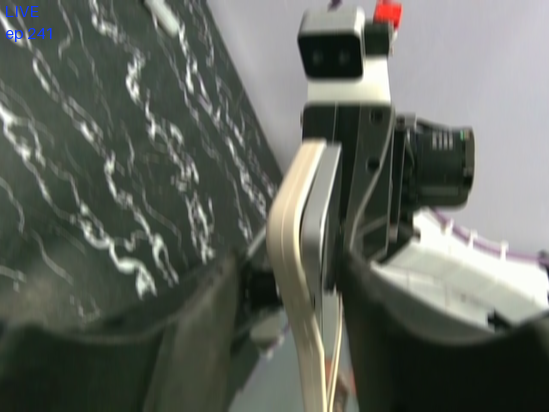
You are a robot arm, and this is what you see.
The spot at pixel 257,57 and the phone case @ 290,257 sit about 60.1 cm from each other.
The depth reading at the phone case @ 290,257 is 12.9 cm.
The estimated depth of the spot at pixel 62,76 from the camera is 36.6 cm.
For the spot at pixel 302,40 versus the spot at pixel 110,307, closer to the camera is the spot at pixel 302,40.
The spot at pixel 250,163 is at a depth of 63.1 cm.
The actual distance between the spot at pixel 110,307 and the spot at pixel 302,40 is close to 29.7 cm.
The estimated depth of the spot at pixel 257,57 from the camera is 66.0 cm.
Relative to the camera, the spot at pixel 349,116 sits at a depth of 24.1 cm.
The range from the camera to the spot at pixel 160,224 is 43.6 cm.
